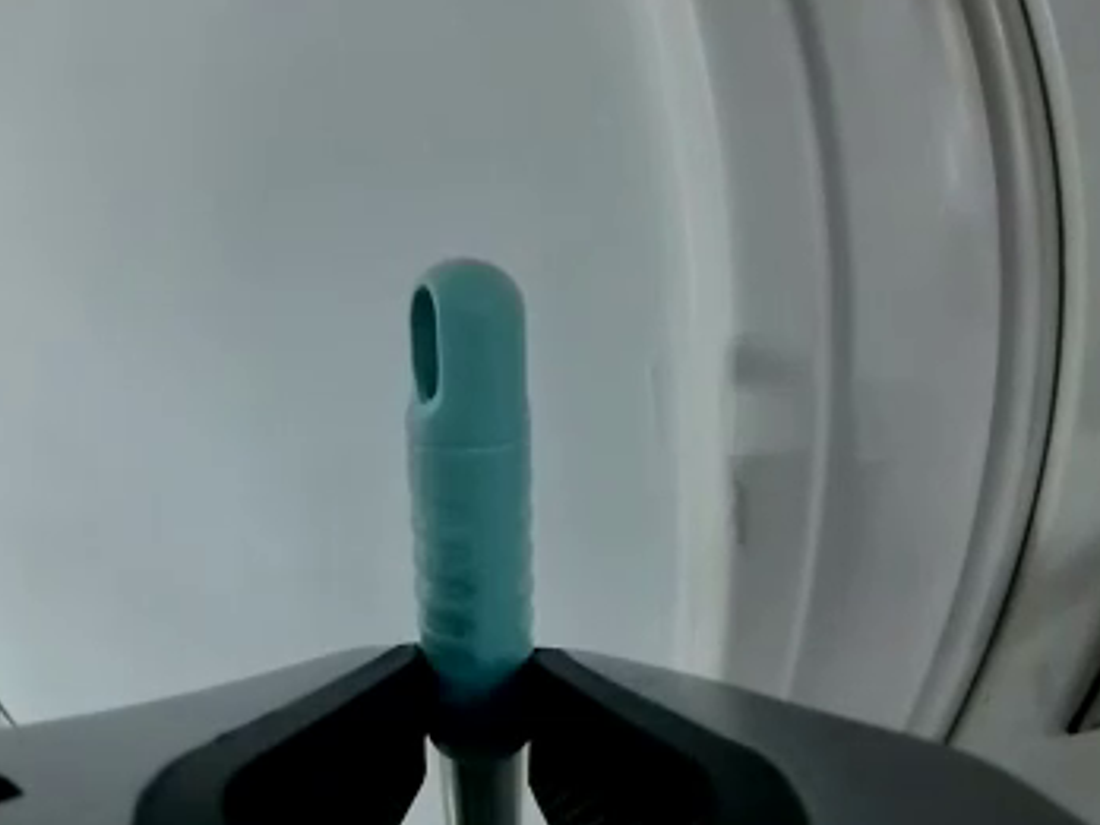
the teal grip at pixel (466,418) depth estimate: 3.3 inches
